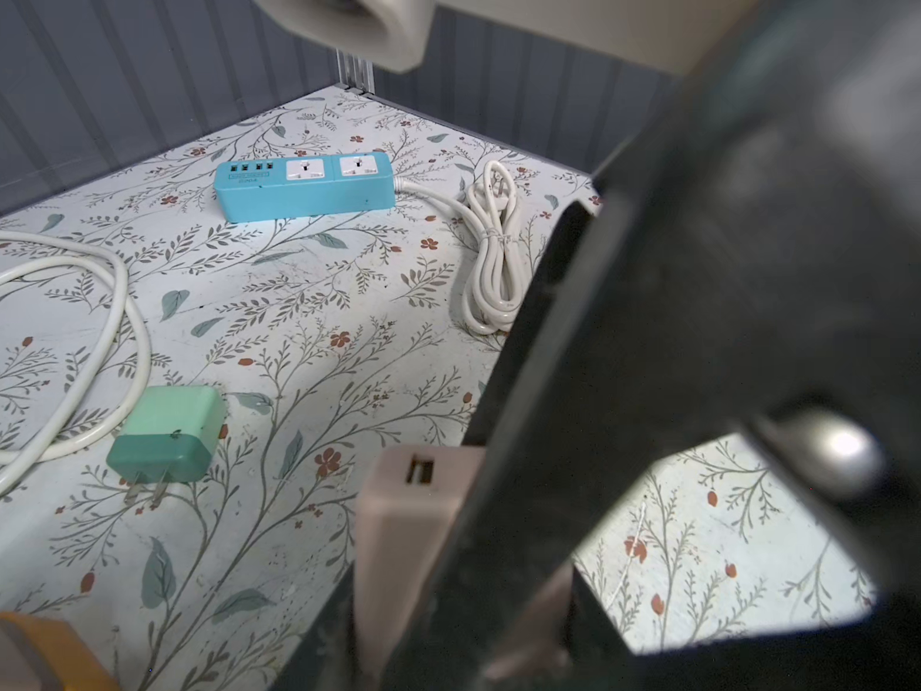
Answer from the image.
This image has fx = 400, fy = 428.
lens-to-blue power strip at (272, 189) distance (cm) = 35.5
est. length of the blue power strip at (272, 189) (cm) = 15.5
the blue power strip at (272, 189) breadth (cm) = 5.6
sensor-to-mint green plug at (166, 444) distance (cm) = 20.5
the mint green plug at (166, 444) to the blue power strip at (272, 189) dist (cm) = 23.6
